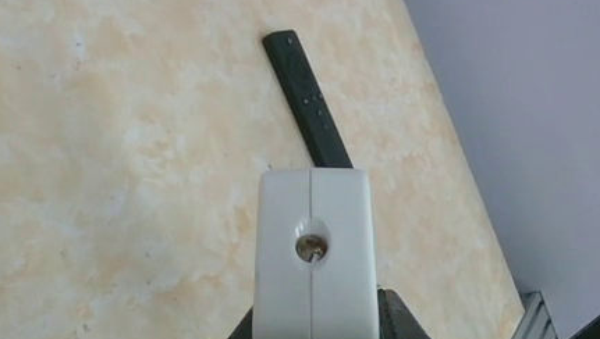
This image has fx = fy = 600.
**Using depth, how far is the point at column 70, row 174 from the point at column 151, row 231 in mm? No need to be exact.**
Roughly 55 mm

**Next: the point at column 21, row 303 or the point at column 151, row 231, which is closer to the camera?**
The point at column 21, row 303

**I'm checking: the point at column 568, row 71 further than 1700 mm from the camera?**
No

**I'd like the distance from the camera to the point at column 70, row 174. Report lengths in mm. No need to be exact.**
Roughly 324 mm

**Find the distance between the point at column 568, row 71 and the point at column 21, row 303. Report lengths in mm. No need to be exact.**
Roughly 660 mm

